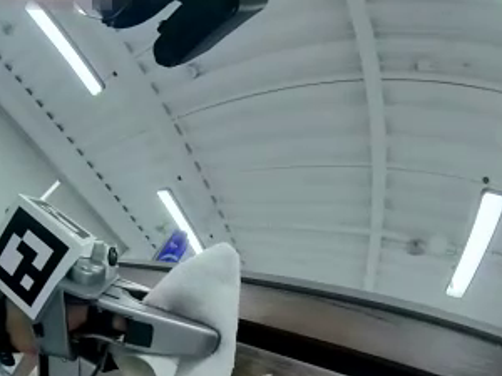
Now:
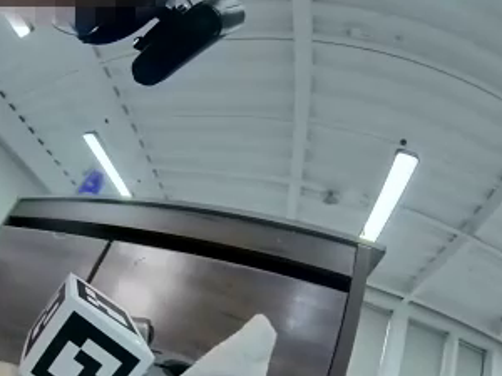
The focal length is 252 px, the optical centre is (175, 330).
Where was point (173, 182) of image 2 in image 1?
[249, 238]
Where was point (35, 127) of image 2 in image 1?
[112, 184]
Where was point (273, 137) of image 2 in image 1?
[350, 187]
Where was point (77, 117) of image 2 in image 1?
[151, 175]
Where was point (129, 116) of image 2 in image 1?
[201, 172]
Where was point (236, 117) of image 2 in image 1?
[311, 168]
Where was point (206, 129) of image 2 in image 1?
[280, 182]
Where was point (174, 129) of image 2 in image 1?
[247, 184]
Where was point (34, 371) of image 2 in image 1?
moved
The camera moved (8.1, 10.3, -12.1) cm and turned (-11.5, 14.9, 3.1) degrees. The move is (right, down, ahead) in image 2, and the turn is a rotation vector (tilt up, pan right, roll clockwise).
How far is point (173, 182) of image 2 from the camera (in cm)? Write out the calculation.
Match in image 1: (249, 238)
Lens distortion: too large to triangulate
Depth by eye ≈ 328.1 cm
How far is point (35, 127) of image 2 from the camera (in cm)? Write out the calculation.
Match in image 1: (112, 184)
Lens distortion: too large to triangulate
Depth by eye ≈ 293.5 cm
